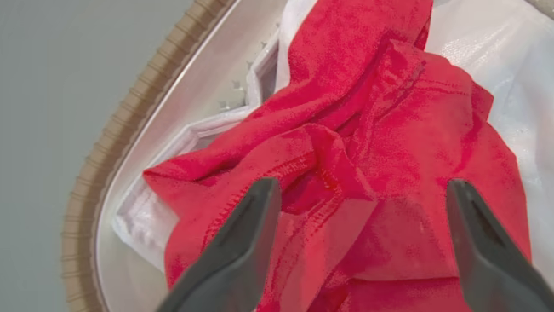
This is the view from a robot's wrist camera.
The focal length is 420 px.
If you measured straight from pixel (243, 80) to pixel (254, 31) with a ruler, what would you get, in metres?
~0.026 metres

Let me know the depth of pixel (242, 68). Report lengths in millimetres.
~236 millimetres

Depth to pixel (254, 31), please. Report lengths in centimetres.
~23.1 centimetres

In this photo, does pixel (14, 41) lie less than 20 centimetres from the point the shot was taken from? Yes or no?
no

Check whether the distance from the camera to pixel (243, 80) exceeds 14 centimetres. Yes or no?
yes

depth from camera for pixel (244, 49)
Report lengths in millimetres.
~231 millimetres

